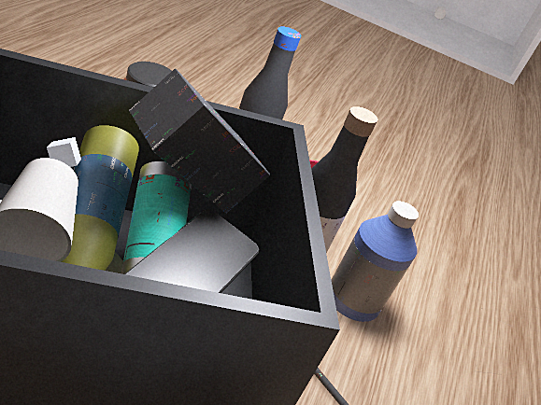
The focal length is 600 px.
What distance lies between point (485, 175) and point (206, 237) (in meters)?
0.710

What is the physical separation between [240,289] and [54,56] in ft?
1.806

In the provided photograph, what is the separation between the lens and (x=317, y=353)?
470mm

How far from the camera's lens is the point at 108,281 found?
0.418 meters

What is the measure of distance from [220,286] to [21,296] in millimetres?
190

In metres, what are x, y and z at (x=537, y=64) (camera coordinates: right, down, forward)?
(0.788, -0.407, 1.816)

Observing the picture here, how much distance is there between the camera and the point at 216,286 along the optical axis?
0.554 m

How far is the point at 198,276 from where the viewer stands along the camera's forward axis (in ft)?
1.814

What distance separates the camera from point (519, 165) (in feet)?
3.976

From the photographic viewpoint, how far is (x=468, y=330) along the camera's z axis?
770mm

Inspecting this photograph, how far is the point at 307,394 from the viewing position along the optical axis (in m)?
0.612

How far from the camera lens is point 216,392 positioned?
496 mm

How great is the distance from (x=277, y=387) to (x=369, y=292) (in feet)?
0.748

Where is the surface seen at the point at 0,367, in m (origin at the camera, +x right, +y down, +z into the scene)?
(-0.213, 0.130, 0.465)

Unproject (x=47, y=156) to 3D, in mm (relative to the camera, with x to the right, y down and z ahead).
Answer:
(-258, -53, 683)

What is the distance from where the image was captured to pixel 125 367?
18.54 inches
